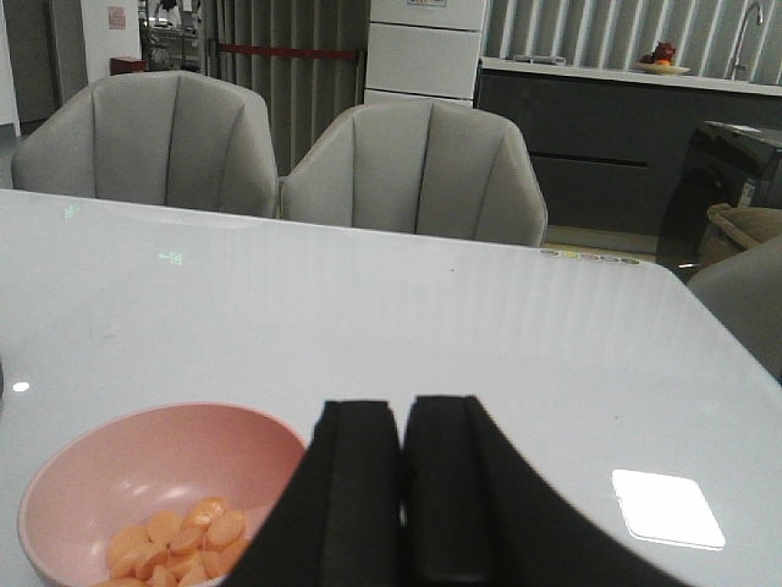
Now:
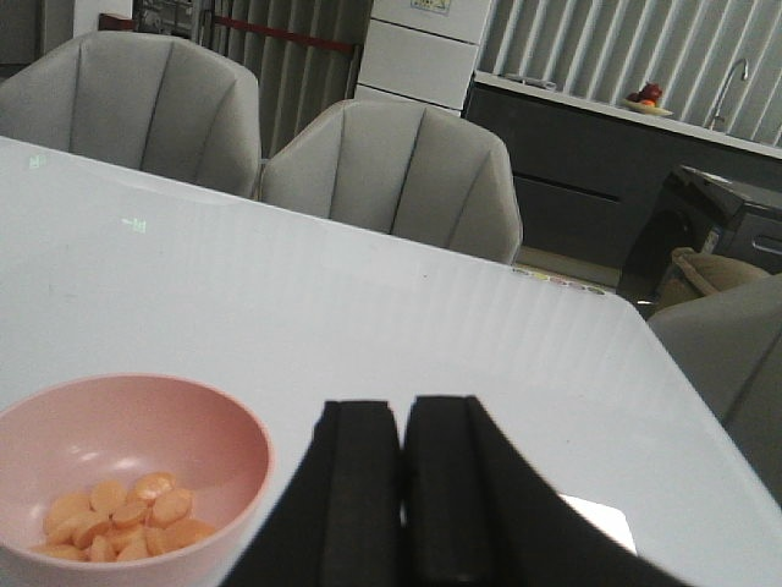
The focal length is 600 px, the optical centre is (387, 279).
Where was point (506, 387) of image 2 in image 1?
[548, 370]
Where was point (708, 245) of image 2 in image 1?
[744, 198]
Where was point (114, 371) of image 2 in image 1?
[158, 403]
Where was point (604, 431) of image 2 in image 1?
[655, 403]
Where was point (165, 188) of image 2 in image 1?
[189, 220]
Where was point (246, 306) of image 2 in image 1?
[279, 323]
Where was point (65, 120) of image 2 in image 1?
[87, 167]
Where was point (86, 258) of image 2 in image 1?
[120, 298]
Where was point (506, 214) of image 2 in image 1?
[529, 196]
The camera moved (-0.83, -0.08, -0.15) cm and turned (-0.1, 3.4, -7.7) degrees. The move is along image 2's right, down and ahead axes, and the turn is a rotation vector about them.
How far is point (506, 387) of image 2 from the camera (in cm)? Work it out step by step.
Same point in image 1: (548, 370)
Lens distortion: small
Without the rotation = (548, 370) rotated by (0.1, -3.4, 7.7) degrees = (497, 386)
Shift in x = 497 - 506 = -9 px, too small to triangulate
Depth ≈ 55.9 cm
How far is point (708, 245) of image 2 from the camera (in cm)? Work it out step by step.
Same point in image 1: (744, 198)
Lens distortion: small
Without the rotation = (744, 198) rotated by (0.1, -3.4, 7.7) degrees = (705, 244)
Shift in x = 705 - 708 = -3 px, too small to triangulate
Depth ≈ 169.8 cm
